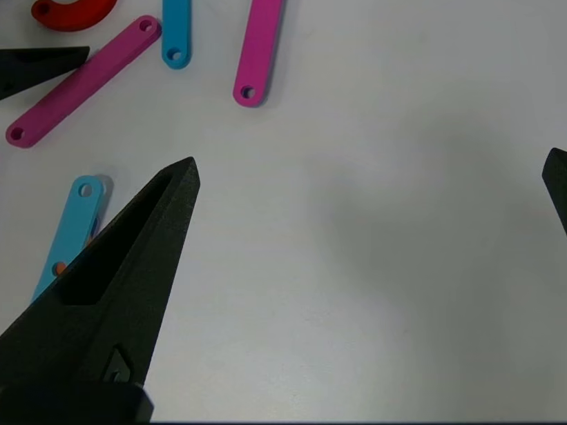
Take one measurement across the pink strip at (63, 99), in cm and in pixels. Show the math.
Physical span: about 12.7 cm
Edges: (11, 144), (156, 20)
Span in the image = sqrt((156 - 11)^2 + (144 - 20)^2) = 191 px
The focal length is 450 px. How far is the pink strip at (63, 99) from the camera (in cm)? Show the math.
Distance from the camera = focal length * physical span / span in the image = 450 * 12.7 / 191 = 29.9 cm
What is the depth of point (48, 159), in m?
0.301
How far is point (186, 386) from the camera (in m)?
0.263
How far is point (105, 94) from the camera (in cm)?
31.0
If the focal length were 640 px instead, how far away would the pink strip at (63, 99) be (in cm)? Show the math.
Distance from the camera = focal length * physical span / span in the image = 640 * 12.7 / 191 = 42.6 cm
